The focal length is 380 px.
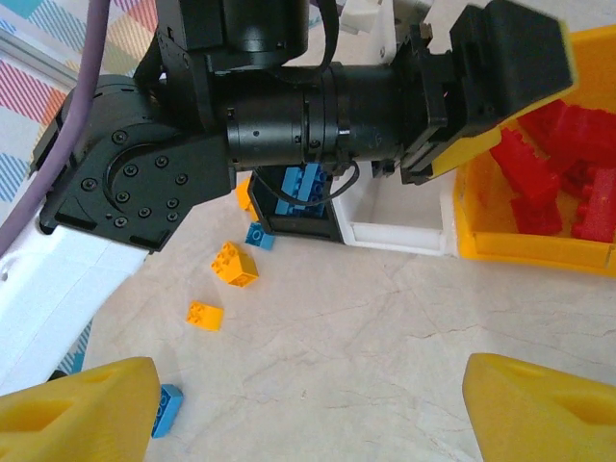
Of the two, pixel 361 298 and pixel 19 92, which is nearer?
pixel 361 298

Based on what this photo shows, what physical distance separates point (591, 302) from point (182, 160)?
325mm

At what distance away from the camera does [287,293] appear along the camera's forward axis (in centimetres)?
47.9

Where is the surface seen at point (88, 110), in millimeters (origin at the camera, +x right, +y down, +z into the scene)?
(-92, -52, 161)

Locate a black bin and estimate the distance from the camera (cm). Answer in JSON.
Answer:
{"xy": [298, 226], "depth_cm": 45.0}

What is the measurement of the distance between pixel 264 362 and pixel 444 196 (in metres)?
0.297

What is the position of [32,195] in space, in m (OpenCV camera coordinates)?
(-0.121, -0.016, 0.167)

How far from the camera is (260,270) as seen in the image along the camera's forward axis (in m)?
0.516

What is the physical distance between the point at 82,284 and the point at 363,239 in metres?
0.269

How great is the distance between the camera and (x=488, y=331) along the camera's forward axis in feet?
1.103

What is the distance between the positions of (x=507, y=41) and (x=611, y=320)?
0.789 ft

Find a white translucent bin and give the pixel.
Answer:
[395,221]

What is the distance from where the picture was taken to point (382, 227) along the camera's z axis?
1.232 ft

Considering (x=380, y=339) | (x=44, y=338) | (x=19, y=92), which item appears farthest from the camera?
(x=19, y=92)

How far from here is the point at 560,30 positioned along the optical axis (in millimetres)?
184

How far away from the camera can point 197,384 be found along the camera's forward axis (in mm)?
525

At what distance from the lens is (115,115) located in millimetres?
162

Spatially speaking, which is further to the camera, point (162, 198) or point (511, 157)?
point (511, 157)

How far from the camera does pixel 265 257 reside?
51.7 centimetres
